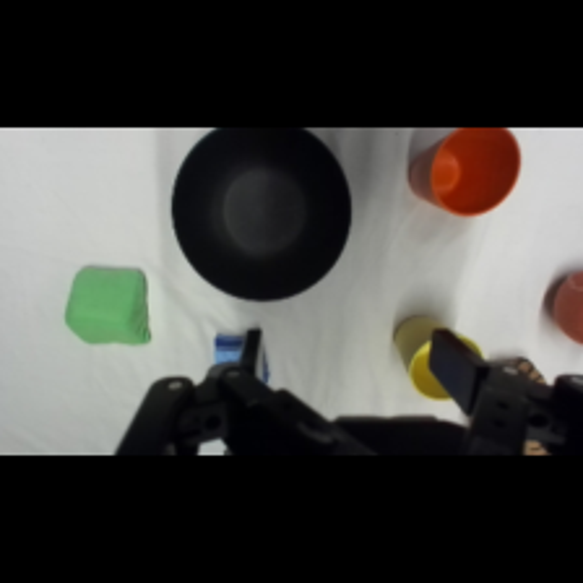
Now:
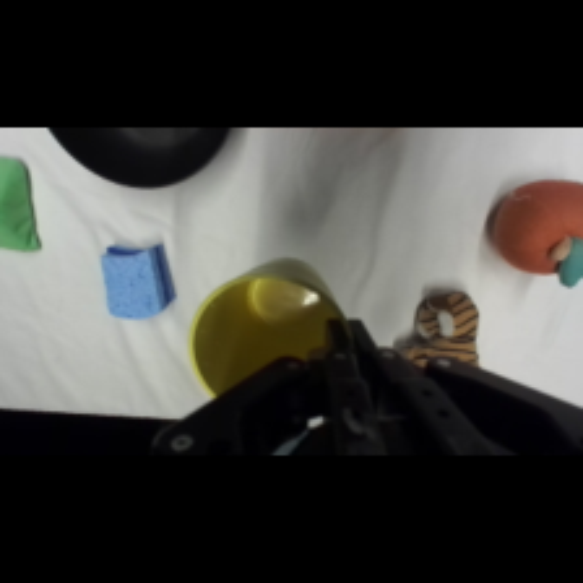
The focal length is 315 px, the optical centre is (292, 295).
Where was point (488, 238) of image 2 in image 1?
[547, 313]
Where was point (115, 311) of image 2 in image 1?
hidden
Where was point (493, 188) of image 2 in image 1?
[549, 271]
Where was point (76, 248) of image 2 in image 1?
[182, 339]
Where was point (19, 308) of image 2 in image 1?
[127, 391]
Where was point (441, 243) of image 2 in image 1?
[504, 318]
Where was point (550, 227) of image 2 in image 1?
out of view
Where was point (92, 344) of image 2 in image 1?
hidden
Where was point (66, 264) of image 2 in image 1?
[172, 352]
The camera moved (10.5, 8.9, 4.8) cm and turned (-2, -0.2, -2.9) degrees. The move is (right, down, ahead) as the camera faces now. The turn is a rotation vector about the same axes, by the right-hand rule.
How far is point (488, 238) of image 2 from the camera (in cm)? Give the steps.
Match in image 1: (547, 313)
Lens distortion: small
Without the rotation = (547, 313) rotated by (2, 0.2, 2.9) degrees = (547, 315)
Disparity in y = 315 - 238 = 77 px
Pixels from centre = 315 - 295 = 20 px
Depth = (focal length · move down - pixels from centre · move ahead) / disparity = (315 · 8.9 - 20 · 4.8) / 77 = (2803.5 - 96) / 77 = 2707.5 / 77 = 35.2 cm
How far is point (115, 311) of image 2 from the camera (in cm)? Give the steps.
Match in image 1: hidden, so can't triangulate
Depth ≈ 34.5 cm
